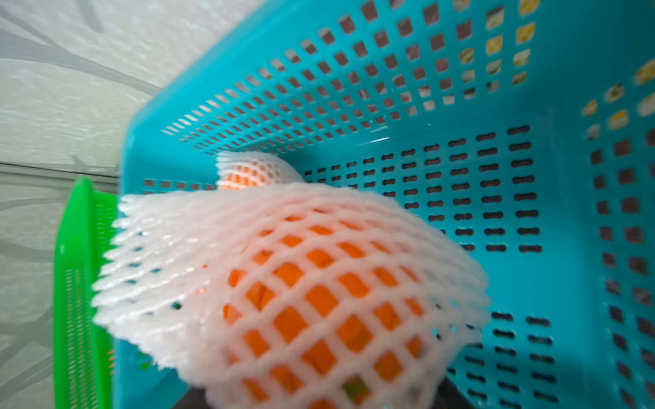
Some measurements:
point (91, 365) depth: 41 centimeters
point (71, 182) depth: 51 centimeters
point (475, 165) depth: 14 centimeters
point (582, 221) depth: 11 centimeters
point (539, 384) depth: 12 centimeters
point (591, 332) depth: 11 centimeters
